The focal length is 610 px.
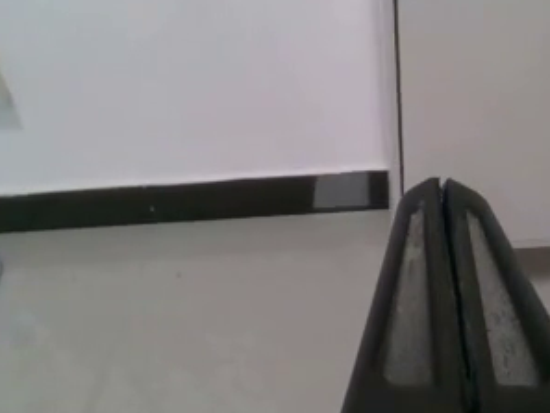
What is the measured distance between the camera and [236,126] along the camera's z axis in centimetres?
78.7

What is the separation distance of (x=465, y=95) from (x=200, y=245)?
17.88 inches

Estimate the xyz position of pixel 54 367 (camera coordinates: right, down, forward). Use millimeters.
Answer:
(-238, 178, 719)

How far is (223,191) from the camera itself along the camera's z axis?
33.01 inches

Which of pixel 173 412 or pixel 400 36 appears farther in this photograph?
pixel 173 412

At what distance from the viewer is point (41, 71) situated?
0.772m

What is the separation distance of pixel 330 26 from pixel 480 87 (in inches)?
10.60

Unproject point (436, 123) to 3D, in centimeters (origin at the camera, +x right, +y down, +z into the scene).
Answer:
(13.3, -7.0, 49.7)

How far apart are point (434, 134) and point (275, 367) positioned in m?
0.313

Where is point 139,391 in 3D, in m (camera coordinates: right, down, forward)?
(-0.139, 0.195, 0.669)

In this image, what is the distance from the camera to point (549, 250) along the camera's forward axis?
684 millimetres

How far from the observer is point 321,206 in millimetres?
837

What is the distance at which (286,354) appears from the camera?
67.3 cm

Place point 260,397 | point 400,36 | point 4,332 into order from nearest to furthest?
1. point 400,36
2. point 260,397
3. point 4,332

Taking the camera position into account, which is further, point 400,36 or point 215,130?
point 215,130

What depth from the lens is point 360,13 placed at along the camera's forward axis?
2.253 feet

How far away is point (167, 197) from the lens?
0.851 metres

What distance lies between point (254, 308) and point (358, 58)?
1.045ft

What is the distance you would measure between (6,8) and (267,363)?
48.0 centimetres

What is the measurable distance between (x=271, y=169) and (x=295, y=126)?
2.78 inches

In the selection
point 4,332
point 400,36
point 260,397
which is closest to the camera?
point 400,36

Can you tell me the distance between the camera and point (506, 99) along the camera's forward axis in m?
0.479
